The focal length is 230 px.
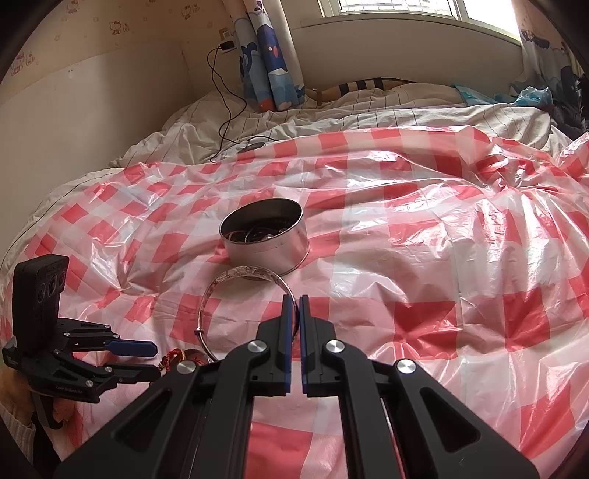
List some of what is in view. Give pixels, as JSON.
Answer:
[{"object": "tin", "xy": [265, 235]}, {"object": "black cable", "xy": [225, 121]}, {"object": "silver bangle", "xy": [220, 287]}]

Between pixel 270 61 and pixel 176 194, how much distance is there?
1.984ft

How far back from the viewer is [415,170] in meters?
0.331

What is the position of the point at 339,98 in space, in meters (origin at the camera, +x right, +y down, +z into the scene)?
(0.174, -0.594, 0.752)

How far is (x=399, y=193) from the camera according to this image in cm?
30.3

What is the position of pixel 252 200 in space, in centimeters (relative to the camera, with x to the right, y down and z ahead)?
(-6.9, -7.5, 35.3)

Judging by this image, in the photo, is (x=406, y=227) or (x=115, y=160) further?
(x=115, y=160)

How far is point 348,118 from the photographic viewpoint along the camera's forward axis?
58.4cm

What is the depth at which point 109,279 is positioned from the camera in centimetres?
30.6

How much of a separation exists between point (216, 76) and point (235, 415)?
1.219 metres

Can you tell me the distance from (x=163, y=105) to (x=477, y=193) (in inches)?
46.62

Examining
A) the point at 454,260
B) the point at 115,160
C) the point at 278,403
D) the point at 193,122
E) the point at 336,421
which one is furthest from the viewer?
the point at 193,122

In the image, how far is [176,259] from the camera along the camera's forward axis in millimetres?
295

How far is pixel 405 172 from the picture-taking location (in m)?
0.333

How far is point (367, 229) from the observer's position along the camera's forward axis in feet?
0.806

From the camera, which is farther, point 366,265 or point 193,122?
point 193,122

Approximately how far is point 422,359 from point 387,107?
2.408 ft

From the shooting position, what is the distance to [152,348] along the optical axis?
18.7cm
